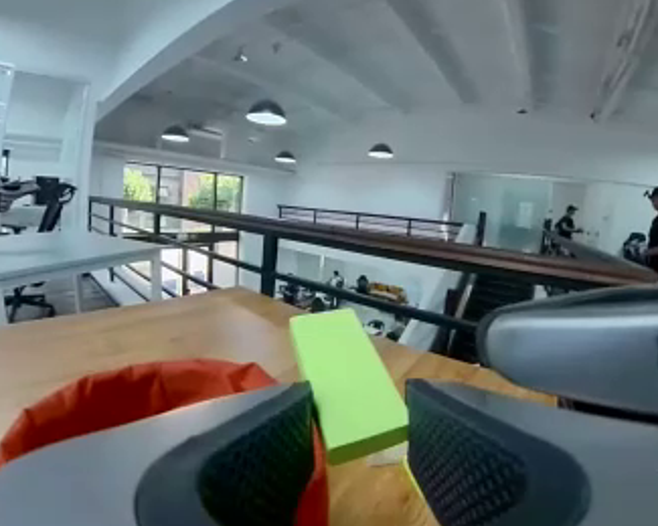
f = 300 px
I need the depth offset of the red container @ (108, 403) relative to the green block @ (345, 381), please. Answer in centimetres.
8

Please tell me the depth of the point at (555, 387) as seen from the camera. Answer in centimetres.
8

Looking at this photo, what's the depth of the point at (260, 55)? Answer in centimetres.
406

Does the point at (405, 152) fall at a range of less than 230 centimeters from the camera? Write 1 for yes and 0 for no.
0

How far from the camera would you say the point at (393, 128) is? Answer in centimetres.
575

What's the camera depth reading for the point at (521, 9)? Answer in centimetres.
230

